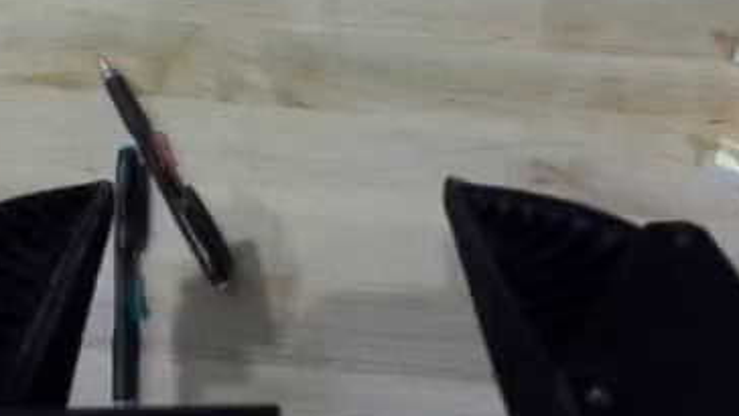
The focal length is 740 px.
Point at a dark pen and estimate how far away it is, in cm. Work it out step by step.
Pixel: (204, 236)
Edge pixels: (104, 59), (229, 283)
Size in pixels = sqrt((229 - 104)^2 + (283 - 59)^2) = 257 px
Actual size ≈ 14.3 cm
Distance = focal length * actual size / size in pixels = 740 * 14.3 / 257 = 41.2 cm
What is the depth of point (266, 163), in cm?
39.9
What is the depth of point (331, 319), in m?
0.376
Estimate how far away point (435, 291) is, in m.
0.379
